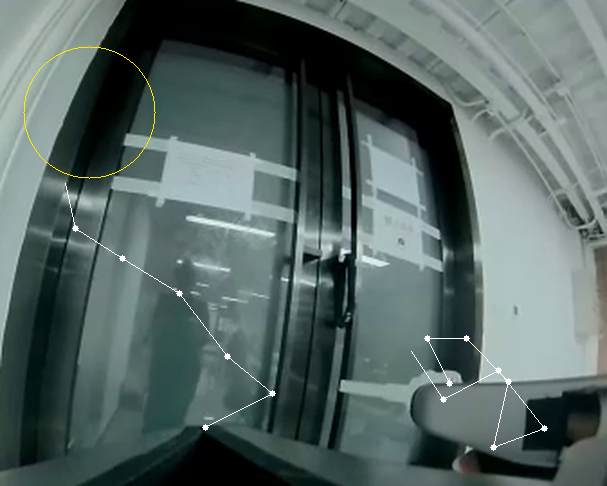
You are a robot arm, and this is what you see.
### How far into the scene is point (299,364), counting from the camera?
~87.9cm

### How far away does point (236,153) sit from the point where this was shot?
~99.1cm

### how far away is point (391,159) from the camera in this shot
~143.1cm

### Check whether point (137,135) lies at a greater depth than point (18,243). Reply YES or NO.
YES

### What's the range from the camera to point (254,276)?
~88.6cm

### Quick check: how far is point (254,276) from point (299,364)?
~33.7cm

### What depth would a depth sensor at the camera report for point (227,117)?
~102.6cm

